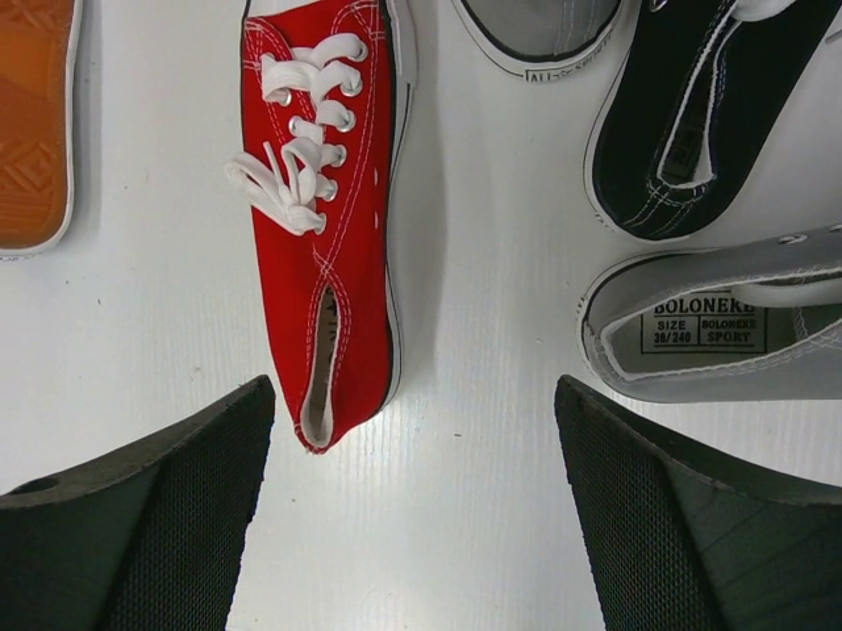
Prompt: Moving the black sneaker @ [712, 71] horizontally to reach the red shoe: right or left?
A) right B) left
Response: B) left

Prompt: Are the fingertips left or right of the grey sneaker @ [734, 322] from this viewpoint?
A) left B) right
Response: A) left

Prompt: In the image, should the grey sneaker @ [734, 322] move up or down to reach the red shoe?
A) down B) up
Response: B) up

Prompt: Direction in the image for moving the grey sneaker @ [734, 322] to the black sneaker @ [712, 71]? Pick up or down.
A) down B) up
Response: B) up

